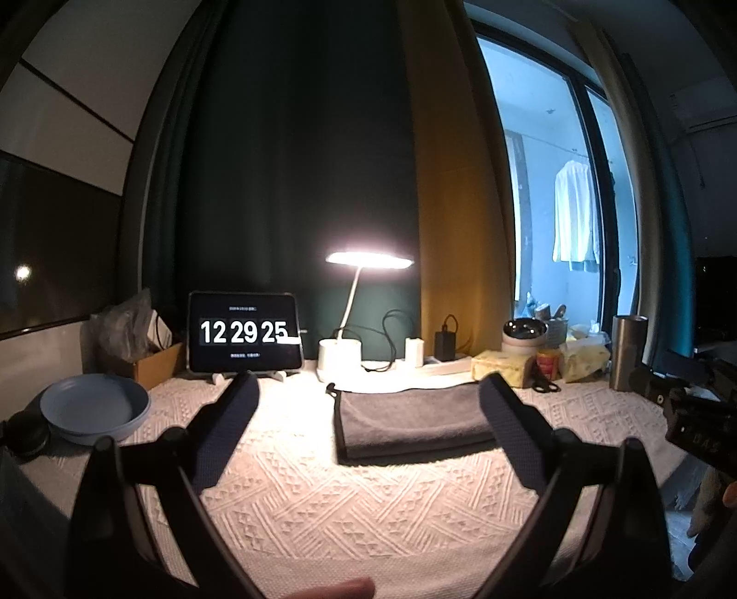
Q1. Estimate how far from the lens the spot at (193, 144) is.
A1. about 54.1 cm

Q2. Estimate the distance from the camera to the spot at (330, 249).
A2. about 64.1 cm

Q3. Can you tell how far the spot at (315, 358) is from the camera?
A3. about 67.2 cm

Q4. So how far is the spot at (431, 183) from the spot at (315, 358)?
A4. about 52.0 cm

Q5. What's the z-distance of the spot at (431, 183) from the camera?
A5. about 65.3 cm

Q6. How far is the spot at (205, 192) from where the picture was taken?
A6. about 56.7 cm

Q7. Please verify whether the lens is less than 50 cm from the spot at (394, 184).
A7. no

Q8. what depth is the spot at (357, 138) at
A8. about 61.1 cm

